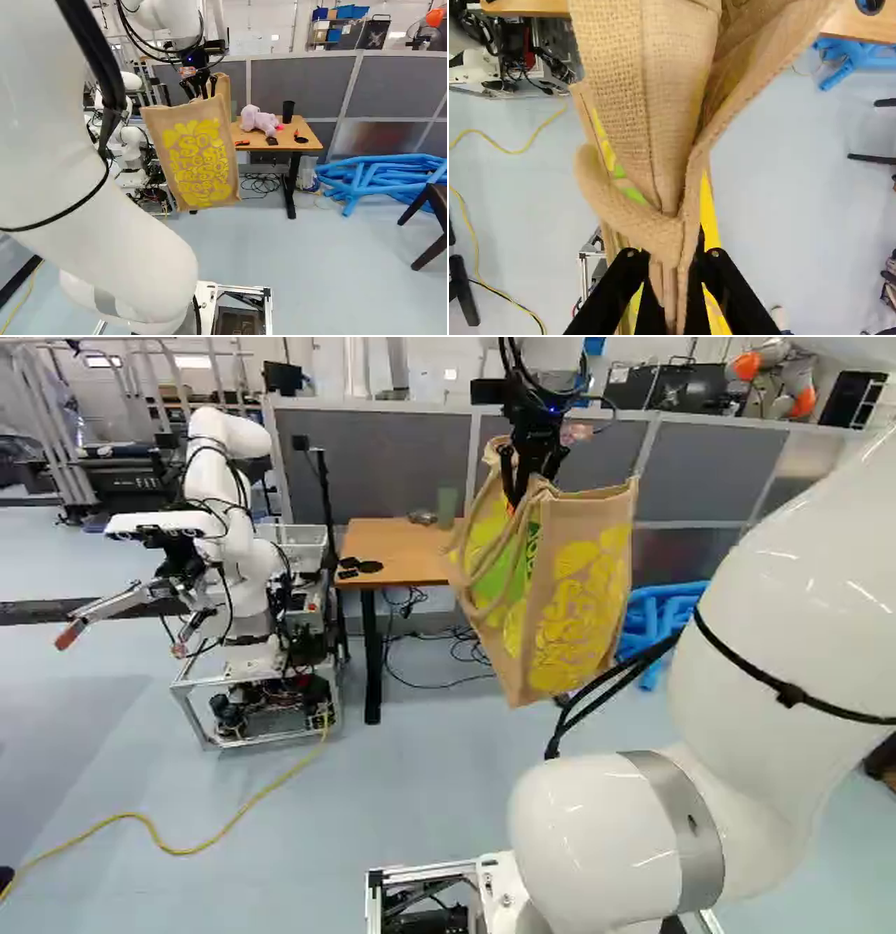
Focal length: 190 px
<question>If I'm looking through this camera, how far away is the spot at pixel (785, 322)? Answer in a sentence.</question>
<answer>It's 1.41 m away.</answer>
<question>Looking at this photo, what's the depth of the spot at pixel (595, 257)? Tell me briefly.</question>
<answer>Approximately 0.65 m.</answer>
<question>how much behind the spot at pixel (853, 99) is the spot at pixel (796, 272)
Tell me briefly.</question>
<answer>By about 0.18 m.</answer>
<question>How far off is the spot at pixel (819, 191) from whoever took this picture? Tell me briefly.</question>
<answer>1.31 m, roughly.</answer>
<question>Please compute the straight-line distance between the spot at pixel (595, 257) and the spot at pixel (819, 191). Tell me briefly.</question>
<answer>Around 1.47 m.</answer>
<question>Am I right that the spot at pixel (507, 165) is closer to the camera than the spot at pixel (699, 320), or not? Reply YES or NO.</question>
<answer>NO</answer>
